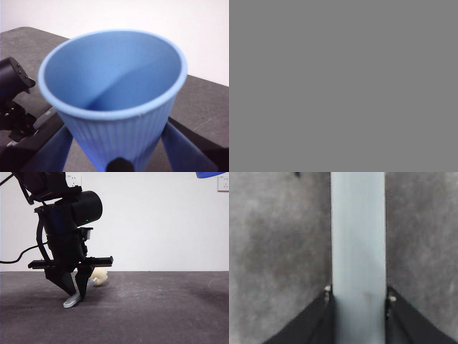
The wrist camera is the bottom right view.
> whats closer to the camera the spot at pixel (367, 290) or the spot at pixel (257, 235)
The spot at pixel (367, 290) is nearer.
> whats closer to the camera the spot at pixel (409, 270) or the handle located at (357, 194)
The handle located at (357, 194) is nearer.
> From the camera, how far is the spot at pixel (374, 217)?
The spot at pixel (374, 217) sits about 0.12 metres away.
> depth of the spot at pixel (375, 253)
Roughly 0.12 metres from the viewpoint.
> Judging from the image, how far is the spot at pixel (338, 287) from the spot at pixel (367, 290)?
Somewhere around 0.01 metres.
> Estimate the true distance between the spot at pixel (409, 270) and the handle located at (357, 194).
I'd say 0.04 metres.
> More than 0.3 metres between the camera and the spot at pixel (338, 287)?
no
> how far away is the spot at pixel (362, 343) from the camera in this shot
The spot at pixel (362, 343) sits about 0.12 metres away.
